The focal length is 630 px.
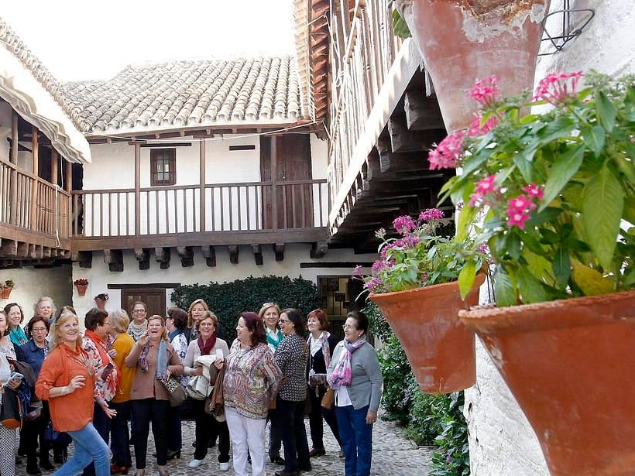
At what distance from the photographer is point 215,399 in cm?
581

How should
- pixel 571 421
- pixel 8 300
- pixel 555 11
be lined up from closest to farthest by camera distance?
pixel 571 421, pixel 555 11, pixel 8 300

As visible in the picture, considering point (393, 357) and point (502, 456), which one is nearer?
point (502, 456)

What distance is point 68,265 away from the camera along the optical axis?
13.9 m

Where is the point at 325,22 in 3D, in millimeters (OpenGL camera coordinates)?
(81, 2888, -8515)

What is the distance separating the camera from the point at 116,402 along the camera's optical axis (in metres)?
5.92

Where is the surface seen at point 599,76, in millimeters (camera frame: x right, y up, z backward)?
(425, 247, -1036)

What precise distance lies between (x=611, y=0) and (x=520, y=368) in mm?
1235

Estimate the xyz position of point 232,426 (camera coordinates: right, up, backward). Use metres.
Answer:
(-0.78, -1.72, -5.63)

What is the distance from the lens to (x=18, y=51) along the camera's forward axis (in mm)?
9310

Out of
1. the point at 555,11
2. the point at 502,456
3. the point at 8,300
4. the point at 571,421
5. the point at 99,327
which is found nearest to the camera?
the point at 571,421

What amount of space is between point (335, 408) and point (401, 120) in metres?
3.17

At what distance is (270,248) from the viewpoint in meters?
13.1

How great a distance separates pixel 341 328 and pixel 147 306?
4.12 meters

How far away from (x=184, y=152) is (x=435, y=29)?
39.9ft

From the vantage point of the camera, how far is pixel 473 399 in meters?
3.26

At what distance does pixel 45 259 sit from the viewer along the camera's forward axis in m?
11.6

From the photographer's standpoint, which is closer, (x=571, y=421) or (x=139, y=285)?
(x=571, y=421)

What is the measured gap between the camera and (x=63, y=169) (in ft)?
41.5

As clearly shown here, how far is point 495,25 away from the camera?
1.75 metres

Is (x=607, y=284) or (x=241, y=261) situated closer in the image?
(x=607, y=284)

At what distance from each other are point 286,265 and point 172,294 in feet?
8.17

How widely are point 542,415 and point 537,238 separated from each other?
1.02 feet
